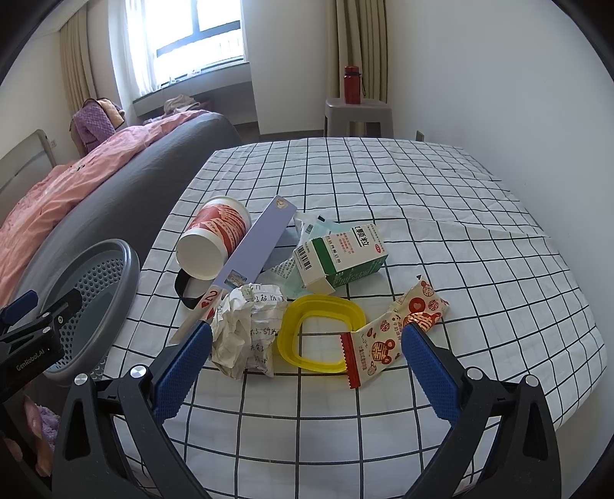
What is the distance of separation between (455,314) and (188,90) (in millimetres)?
2555

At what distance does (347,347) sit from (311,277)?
0.240ft

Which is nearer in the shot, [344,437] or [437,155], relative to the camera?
[344,437]

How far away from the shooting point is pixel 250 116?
2074mm

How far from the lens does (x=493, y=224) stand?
0.294 metres

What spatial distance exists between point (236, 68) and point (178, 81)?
663 millimetres

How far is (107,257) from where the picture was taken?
31.7 cm

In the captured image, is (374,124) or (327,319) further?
(374,124)

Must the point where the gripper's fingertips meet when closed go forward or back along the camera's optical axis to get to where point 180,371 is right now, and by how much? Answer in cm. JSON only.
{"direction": "back", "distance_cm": 5.6}

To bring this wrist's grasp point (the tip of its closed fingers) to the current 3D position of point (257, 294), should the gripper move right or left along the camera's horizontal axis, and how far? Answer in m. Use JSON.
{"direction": "left", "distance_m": 0.041}

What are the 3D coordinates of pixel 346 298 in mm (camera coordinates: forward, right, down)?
(230, 39, 41)

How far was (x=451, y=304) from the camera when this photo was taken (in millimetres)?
211

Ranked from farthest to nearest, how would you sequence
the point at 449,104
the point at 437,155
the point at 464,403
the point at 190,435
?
the point at 449,104, the point at 437,155, the point at 190,435, the point at 464,403

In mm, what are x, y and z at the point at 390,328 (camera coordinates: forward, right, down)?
(179, 69, 59)

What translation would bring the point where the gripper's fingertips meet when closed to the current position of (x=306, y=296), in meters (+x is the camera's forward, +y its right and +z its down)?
(0.086, -0.002, -0.001)

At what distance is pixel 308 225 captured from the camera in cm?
26.0

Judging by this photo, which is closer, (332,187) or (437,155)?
(332,187)

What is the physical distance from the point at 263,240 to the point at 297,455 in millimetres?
200

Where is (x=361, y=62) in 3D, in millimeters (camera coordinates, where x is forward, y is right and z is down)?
(1201, 378, -1362)

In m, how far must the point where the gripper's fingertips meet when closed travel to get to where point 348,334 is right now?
0.046

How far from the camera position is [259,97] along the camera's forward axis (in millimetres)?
1606

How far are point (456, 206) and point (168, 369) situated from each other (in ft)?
1.362

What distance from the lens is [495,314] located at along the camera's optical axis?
0.192m

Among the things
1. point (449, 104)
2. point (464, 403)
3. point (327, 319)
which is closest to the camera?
point (464, 403)

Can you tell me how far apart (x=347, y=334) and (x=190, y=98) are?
97.77 inches

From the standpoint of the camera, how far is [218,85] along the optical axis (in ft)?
5.364

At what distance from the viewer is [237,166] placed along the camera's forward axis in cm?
47.5
